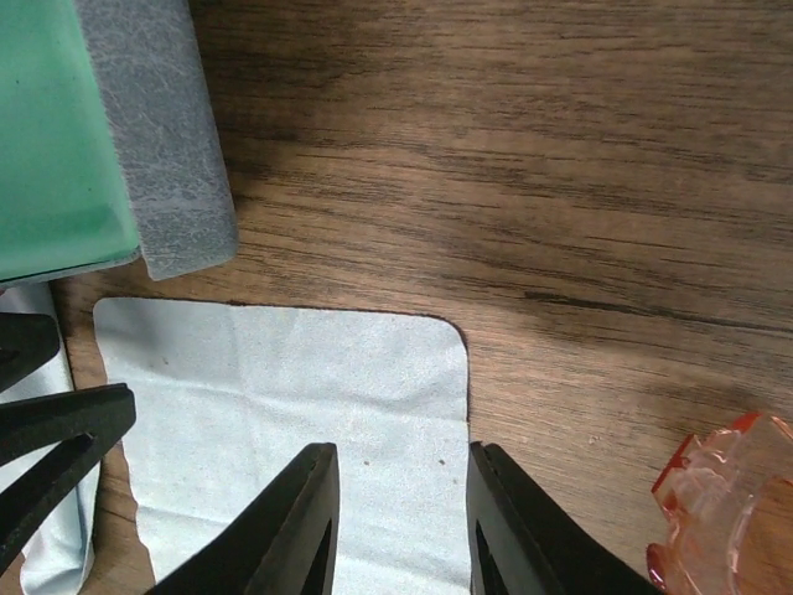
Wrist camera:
[request] if the hand moves 3 centimeters straight ahead, does it still fall short of the cloth near <236, 384>
[reply] Yes.
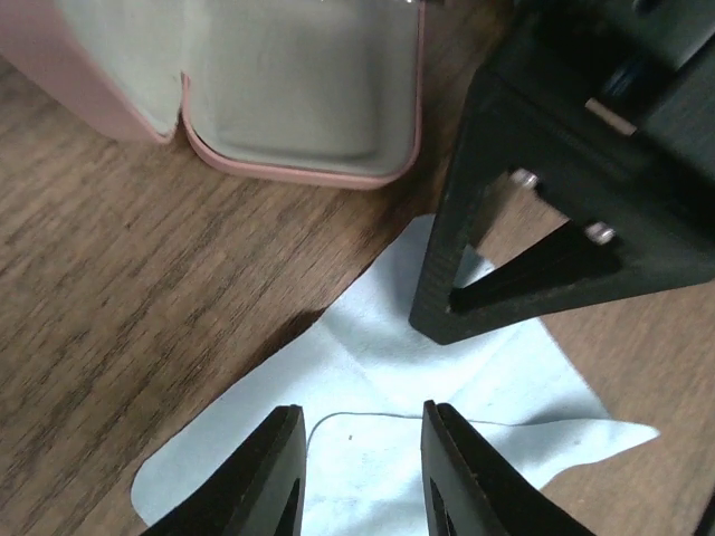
[request] if the hand moves 2 centimeters straight ahead, does it still fall short of the cloth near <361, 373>
[reply] Yes.
